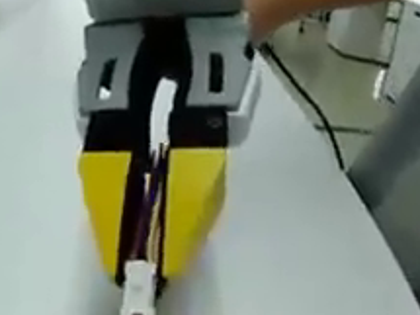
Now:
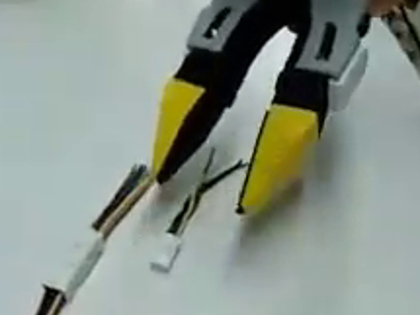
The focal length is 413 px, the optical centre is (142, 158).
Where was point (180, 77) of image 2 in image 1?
moved
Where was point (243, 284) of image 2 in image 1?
out of view
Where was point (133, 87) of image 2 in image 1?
[47, 181]
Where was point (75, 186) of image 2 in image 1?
[35, 311]
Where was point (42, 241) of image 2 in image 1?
out of view
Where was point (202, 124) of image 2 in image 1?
moved
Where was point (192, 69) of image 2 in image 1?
moved
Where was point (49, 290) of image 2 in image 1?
out of view
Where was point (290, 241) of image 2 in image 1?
out of view
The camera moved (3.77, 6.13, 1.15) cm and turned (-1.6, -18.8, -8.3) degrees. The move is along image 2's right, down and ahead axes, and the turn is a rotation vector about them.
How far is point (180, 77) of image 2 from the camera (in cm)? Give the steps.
Match in image 1: it moved, so can't triangulate
Estimated depth ≈ 19.8 cm
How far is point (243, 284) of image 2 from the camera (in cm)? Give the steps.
Match in image 1: out of view, so can't triangulate
Estimated depth ≈ 16.6 cm
